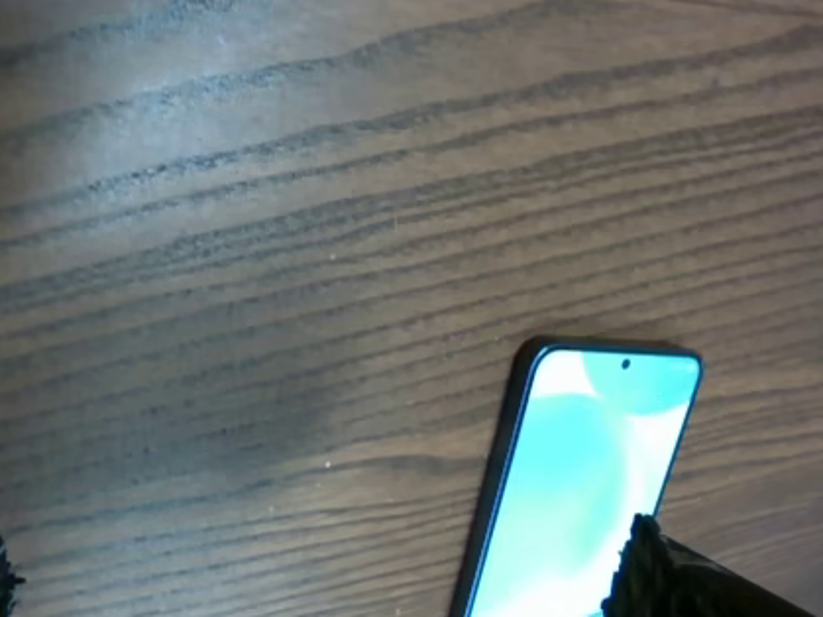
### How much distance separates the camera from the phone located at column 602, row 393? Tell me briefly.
I'd estimate 7.9in.

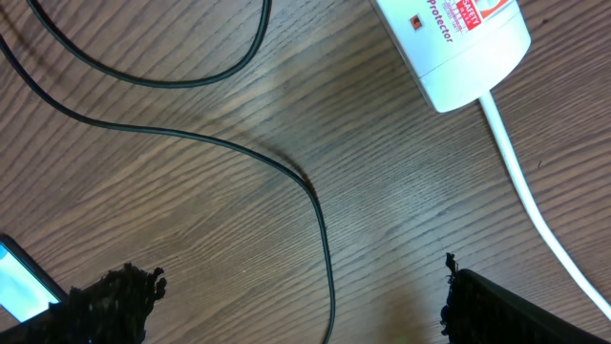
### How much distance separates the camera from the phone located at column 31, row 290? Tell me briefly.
I'd estimate 12.8in.

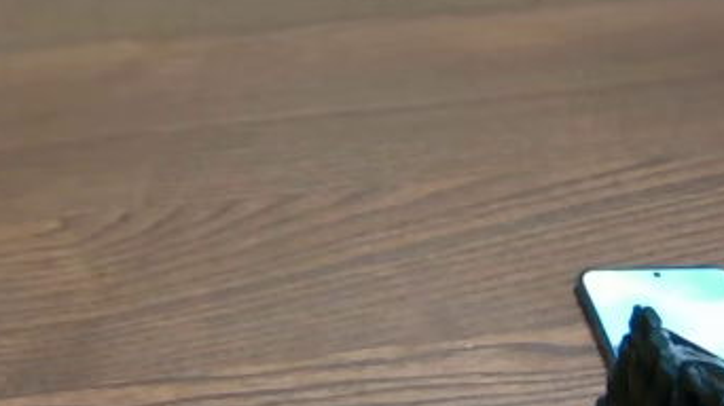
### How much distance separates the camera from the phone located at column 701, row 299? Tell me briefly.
I'd estimate 12.2in.

